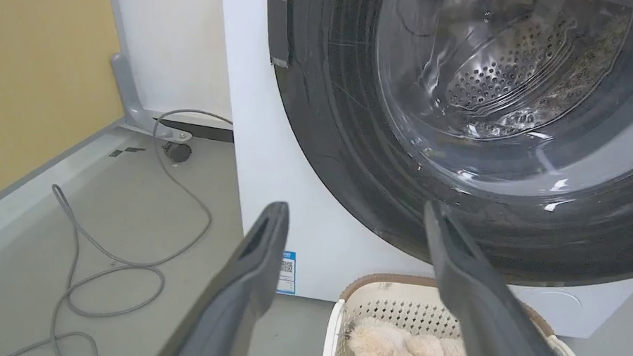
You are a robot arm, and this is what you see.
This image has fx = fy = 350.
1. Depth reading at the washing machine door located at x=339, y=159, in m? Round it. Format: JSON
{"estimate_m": 0.40}
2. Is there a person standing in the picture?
No, there is no person in view.
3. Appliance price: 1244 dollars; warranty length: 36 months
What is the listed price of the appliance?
The appliance is listed at 1244 dollars.
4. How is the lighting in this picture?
The scene is evenly and brightly lit, with some reflections on the glossy round door.
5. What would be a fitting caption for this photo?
A two-fingered gripper reaches toward a basket in front of a white washing machine.
